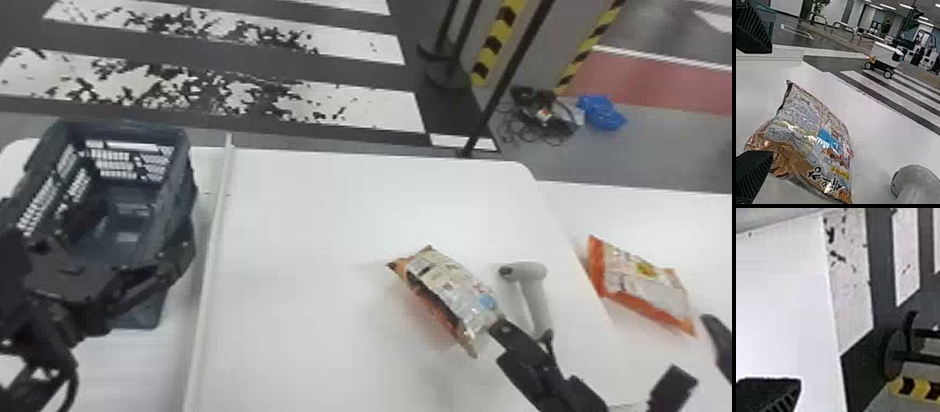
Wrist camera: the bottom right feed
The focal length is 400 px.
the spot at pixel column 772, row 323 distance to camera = 0.56m.
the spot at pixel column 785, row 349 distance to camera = 0.59m.
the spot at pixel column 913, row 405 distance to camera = 2.73m.
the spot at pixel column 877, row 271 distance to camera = 2.41m.
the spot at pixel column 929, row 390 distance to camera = 2.62m.
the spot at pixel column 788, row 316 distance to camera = 0.59m.
